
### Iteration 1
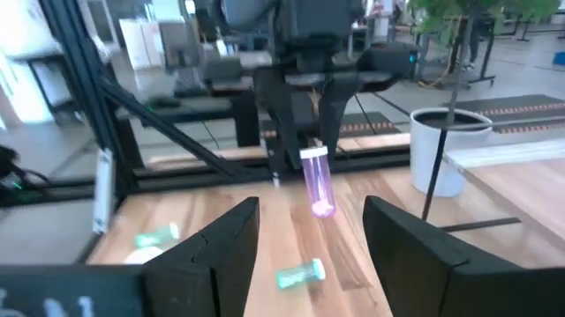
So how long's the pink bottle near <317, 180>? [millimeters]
65 millimeters


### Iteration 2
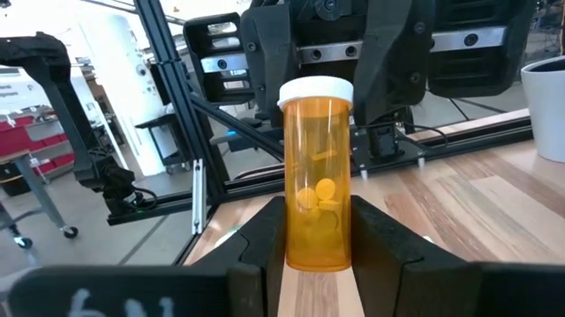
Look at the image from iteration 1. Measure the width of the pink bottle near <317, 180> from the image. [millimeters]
23 millimeters

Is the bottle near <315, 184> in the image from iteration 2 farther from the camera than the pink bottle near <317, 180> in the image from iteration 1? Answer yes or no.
no

